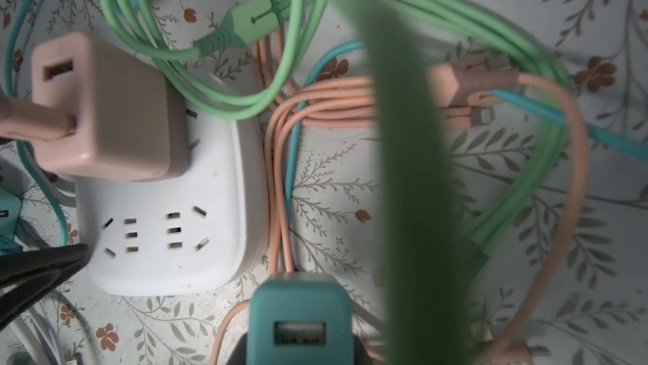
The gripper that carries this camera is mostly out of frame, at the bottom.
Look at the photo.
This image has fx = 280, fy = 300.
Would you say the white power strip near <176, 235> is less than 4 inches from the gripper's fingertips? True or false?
true
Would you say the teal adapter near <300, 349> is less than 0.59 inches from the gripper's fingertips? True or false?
false
